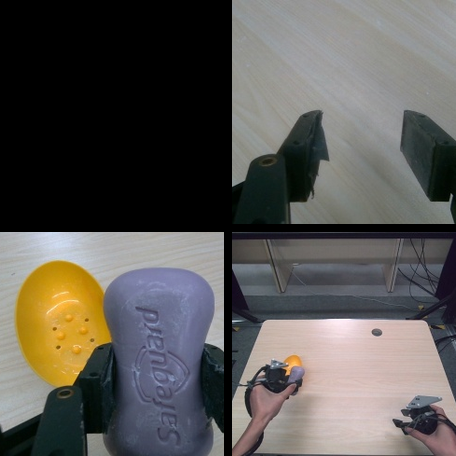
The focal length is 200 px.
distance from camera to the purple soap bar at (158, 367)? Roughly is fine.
8 cm

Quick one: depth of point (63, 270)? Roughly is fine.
20 cm

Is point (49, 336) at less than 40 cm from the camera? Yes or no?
Yes

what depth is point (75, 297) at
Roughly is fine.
21 cm

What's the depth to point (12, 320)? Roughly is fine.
24 cm

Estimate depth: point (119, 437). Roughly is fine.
8 cm

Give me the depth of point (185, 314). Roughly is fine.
7 cm

